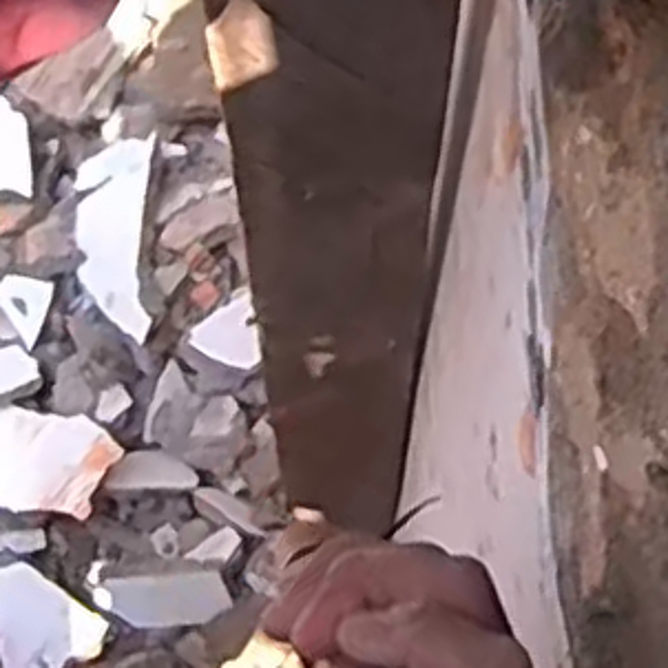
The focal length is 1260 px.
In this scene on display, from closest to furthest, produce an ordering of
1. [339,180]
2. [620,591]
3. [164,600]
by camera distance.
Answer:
[620,591], [339,180], [164,600]

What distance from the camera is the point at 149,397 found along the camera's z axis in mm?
1409

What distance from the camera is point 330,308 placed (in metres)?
0.84

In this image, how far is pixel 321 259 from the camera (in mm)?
774

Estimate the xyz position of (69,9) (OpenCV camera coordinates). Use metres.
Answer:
(-0.074, -0.090, 0.350)

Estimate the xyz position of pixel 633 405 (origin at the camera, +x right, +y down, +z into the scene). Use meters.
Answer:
(0.096, 0.023, 0.406)

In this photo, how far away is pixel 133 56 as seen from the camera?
1569mm

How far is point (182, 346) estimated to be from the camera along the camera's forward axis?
1.41 meters

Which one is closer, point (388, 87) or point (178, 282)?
point (388, 87)

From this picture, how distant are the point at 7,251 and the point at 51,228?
0.202 feet

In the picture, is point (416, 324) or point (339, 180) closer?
point (339, 180)

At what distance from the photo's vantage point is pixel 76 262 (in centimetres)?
146.5

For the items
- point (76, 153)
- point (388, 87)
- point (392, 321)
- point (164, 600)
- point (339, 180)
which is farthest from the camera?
point (76, 153)

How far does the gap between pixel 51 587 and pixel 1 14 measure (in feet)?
3.66

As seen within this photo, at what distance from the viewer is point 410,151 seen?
67.9 centimetres

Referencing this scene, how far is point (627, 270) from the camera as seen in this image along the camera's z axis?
1.315ft

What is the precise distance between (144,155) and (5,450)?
15.13 inches

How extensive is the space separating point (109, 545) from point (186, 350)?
0.781ft

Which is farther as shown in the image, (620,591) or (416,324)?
(416,324)

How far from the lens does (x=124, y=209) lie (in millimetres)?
1472

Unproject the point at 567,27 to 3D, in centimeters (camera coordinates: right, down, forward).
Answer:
(8.3, -10.9, 45.7)

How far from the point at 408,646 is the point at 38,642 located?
1.13m

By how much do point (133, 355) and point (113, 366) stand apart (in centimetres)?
2.6
